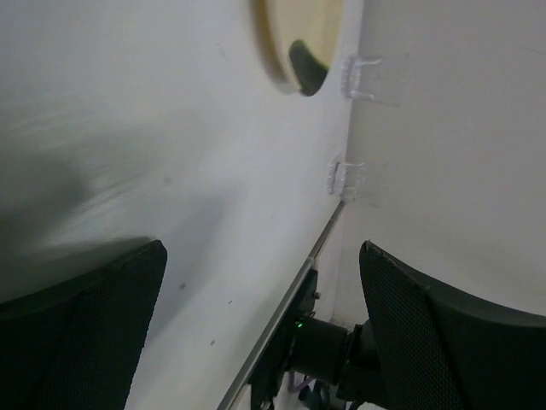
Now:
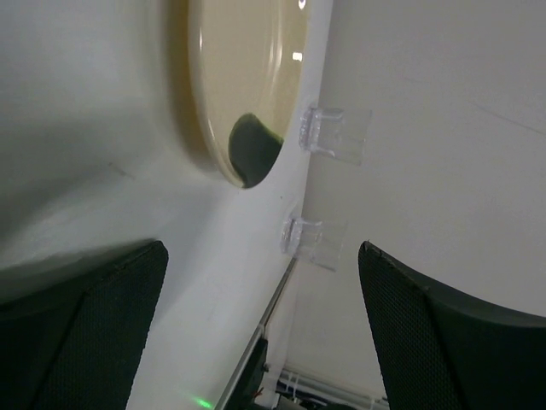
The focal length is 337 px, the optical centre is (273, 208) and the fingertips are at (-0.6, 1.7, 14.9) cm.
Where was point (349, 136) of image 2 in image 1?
[388, 79]
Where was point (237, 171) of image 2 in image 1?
[296, 74]
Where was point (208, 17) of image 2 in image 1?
out of view
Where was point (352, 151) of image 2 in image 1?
[391, 94]
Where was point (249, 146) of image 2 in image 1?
[303, 66]
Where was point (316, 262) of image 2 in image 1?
[360, 201]
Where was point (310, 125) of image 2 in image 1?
[351, 73]
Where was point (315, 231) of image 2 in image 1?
[358, 172]
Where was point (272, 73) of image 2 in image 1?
[319, 10]
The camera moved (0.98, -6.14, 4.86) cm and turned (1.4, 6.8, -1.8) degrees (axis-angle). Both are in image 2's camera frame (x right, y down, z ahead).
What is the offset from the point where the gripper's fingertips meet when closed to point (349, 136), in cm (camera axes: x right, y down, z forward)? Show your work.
Match in image 1: (388, 79)
Lens distortion: small
Corrected for the turn = (388, 79) rotated by (-1.4, -6.8, 1.8) degrees = (348, 95)
Disparity in y = 95 − 136 = -41 px
Pixels from centre = 95 − 208 = -113 px
Depth = (focal length × move down − pixels from centre × move ahead) ÷ disparity = (337 × (-6.14) − (-113) × 4.86) ÷ (-41) = (-2069.18 − (-549.18)) ÷ (-41) = -1520 ÷ (-41) = 37.1 cm
Right of the camera = (x − centre x) × depth ÷ focal length = (349 − 273) × 37.1 ÷ 337 = 8.4 cm
Down from the camera = (y − centre y) × depth ÷ focal length = (136 − 208) × 37.1 ÷ 337 = -7.9 cm
Offset = (right, down, depth) − fingertips = (8.4, -7.9, 37.1) − (-0.6, 1.7, 14.9) = (9.0, -9.6, 22.2) cm
Between the fingers? no
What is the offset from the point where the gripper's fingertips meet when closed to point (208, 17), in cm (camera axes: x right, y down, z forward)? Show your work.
Match in image 1: out of view, so can't triangulate
Depth ≈ 13.8 cm
Right of the camera = (x − centre x) × depth ÷ focal length = (208 − 273) × 13.8 ÷ 337 = -2.7 cm
Down from the camera = (y − centre y) × depth ÷ focal length = (17 − 208) × 13.8 ÷ 337 = -7.8 cm
Offset = (right, down, depth) − fingertips = (-2.7, -7.8, 13.8) − (-0.6, 1.7, 14.9) = (-2.1, -9.5, -1.1) cm
Between the fingers? no
